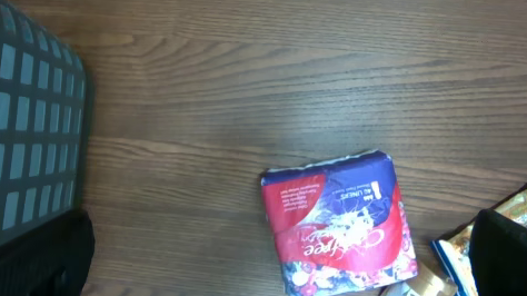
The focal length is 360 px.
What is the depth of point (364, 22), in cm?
43.2
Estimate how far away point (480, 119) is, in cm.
41.4
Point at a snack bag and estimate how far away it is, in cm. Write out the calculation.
Pixel: (332, 199)
Edge pixels: (275, 238), (402, 211)
Span in the image = √((402 - 275)² + (238 - 211)²) = 130 px
True span ≈ 12.7 cm
Depth = focal length × true span / span in the image = 360 × 12.7 / 130 = 35.2 cm
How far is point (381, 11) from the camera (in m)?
0.433
